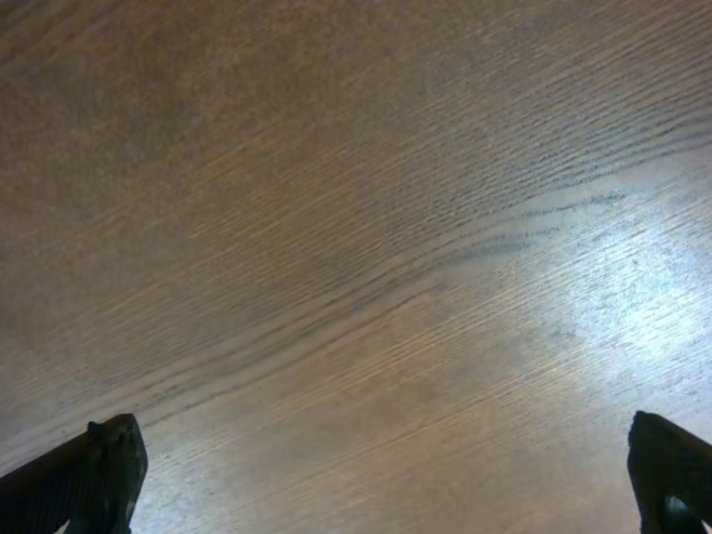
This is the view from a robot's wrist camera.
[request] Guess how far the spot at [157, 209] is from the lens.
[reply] 21.6 cm
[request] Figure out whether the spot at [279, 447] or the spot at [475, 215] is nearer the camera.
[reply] the spot at [475, 215]
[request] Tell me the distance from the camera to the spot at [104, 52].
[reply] 19.2 cm
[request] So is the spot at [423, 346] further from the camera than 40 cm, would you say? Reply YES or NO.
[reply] NO
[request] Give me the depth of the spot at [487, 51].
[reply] 19.7 cm
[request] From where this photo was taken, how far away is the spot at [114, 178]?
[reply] 21.1 cm
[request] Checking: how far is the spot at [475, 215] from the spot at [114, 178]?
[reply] 16.1 cm
